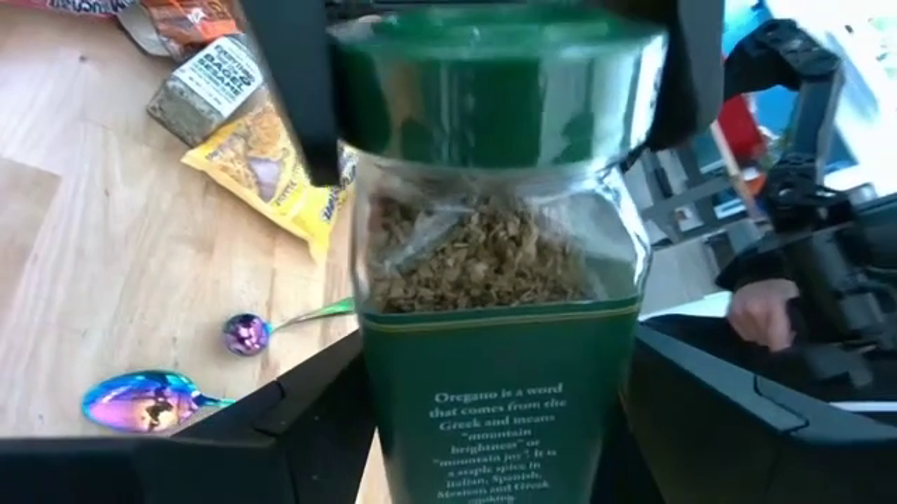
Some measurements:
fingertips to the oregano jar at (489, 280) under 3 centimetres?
Nope.
